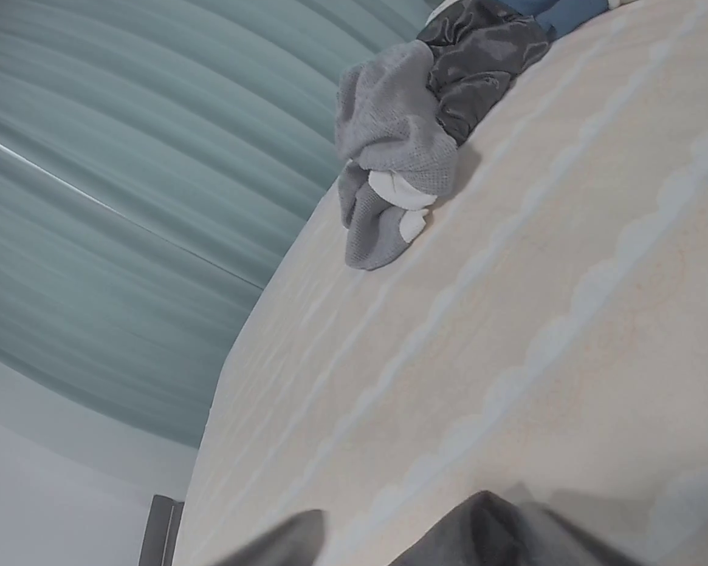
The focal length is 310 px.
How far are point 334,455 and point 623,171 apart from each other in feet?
0.805

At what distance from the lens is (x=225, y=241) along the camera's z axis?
1.573m

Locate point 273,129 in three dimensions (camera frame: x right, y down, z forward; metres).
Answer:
(-0.366, -0.678, 1.366)

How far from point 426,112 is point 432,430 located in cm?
28.1

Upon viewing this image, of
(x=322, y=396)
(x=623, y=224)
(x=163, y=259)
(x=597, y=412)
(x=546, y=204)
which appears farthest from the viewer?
(x=163, y=259)

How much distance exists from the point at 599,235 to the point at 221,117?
5.155 feet

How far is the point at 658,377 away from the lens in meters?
0.065

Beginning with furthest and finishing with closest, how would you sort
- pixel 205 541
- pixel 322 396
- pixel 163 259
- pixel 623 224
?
pixel 163 259
pixel 205 541
pixel 322 396
pixel 623 224

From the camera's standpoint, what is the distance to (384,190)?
307mm

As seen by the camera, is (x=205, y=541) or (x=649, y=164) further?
(x=205, y=541)

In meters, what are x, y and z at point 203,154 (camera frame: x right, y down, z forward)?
(-0.688, -0.596, 1.389)

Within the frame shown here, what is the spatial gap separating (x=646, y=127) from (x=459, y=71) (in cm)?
23.2

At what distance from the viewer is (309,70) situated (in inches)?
49.87

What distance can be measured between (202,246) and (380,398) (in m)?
1.616

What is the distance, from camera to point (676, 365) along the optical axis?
62mm

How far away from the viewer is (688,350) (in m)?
0.060

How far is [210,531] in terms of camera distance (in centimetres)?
42.0

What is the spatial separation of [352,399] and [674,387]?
197mm

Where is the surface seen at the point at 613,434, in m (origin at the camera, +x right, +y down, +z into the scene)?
(0.080, 0.044, 0.069)

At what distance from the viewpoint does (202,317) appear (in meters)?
1.753

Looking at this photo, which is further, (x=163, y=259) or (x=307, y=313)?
(x=163, y=259)

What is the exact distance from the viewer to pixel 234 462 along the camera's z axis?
0.451 meters
